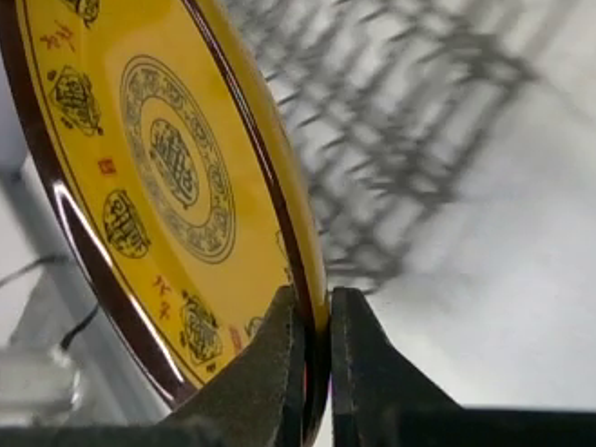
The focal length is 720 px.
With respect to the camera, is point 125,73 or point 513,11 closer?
point 125,73

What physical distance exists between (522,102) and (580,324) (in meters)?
0.125

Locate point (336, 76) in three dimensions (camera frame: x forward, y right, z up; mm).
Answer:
(484, 26, 101)

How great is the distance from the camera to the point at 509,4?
1.310 feet

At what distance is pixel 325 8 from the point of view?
497mm

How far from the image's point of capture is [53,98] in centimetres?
21.6

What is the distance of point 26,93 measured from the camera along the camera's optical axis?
22.0cm

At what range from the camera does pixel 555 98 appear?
378 mm

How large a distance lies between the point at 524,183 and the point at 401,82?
0.353 feet

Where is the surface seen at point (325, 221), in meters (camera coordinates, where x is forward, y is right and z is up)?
(0.479, 0.019, 0.002)

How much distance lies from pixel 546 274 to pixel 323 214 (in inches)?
6.30

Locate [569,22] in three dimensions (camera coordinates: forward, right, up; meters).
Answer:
(0.375, 0.147, 0.109)

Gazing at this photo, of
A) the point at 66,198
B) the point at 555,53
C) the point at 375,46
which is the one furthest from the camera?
the point at 375,46

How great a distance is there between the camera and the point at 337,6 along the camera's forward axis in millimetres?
488

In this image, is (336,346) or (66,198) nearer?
(336,346)

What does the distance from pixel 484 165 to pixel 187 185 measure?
25.4cm

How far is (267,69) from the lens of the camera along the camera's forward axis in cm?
53.2

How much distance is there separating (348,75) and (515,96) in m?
0.125

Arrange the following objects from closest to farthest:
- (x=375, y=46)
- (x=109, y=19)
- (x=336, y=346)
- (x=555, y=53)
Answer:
(x=336, y=346)
(x=109, y=19)
(x=555, y=53)
(x=375, y=46)

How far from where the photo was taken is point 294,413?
8.4 cm

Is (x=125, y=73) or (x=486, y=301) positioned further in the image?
(x=486, y=301)

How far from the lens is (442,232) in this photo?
42.0 cm

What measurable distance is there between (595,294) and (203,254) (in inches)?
9.43
